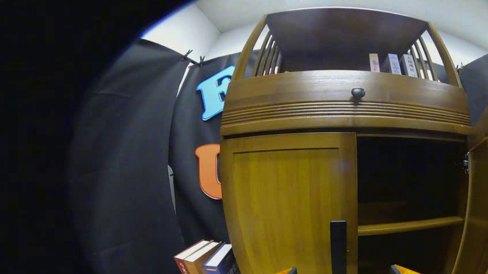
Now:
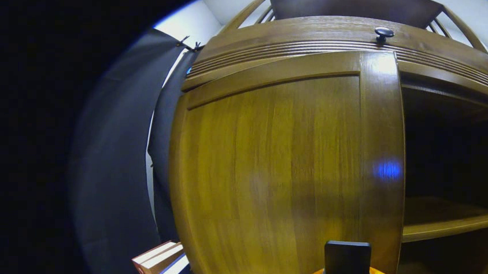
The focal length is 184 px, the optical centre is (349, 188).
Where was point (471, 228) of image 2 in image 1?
[421, 227]
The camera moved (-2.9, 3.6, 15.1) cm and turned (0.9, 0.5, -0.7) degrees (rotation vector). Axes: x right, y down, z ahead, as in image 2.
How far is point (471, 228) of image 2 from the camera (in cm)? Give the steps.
In image 1: (421, 227)
Lens distortion: too large to triangulate
Estimated depth ≈ 22.8 cm
